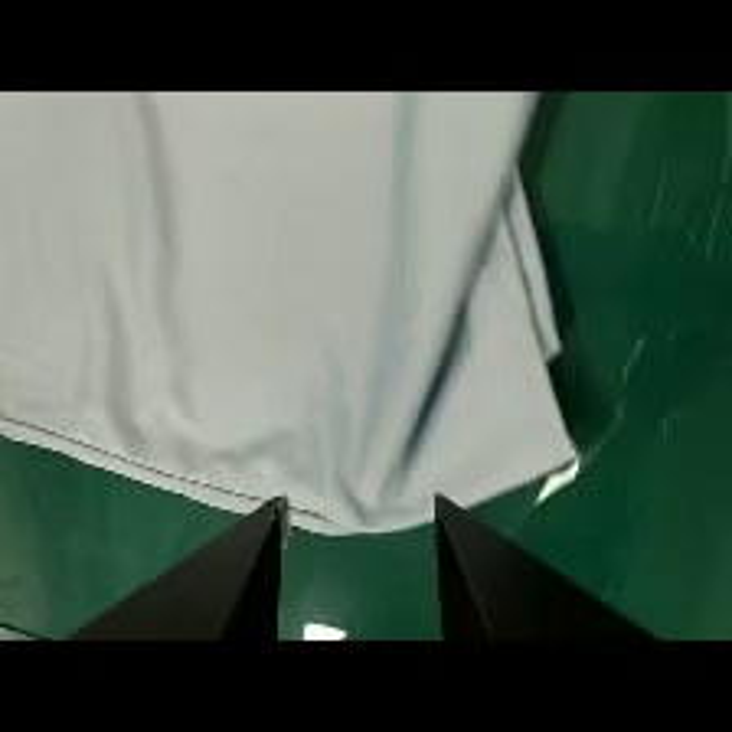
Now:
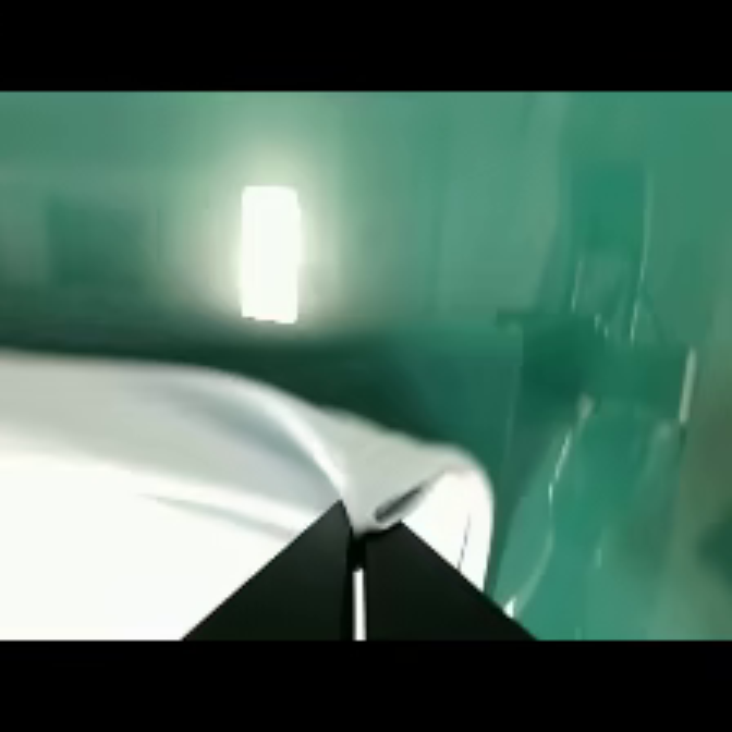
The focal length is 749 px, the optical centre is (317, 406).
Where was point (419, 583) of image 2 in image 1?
on the gripper
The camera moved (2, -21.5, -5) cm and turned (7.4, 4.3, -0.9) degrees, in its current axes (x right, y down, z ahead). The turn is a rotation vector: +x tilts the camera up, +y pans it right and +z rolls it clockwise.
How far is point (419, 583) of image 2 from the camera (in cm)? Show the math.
Same point in image 1: it moves with the camera, so can't triangulate
Depth ≈ 12.2 cm
